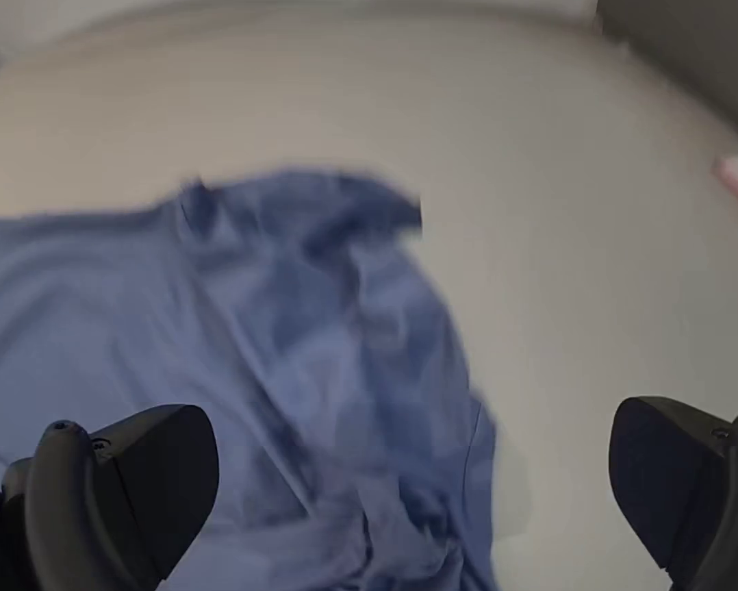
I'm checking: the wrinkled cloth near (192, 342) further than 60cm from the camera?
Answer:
no
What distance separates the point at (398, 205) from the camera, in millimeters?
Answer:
307
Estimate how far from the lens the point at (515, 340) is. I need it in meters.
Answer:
0.270
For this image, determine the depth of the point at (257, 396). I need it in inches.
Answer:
9.3
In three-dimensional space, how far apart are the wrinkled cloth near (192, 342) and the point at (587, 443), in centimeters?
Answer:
27.4
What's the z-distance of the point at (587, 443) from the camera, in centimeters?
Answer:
22.2
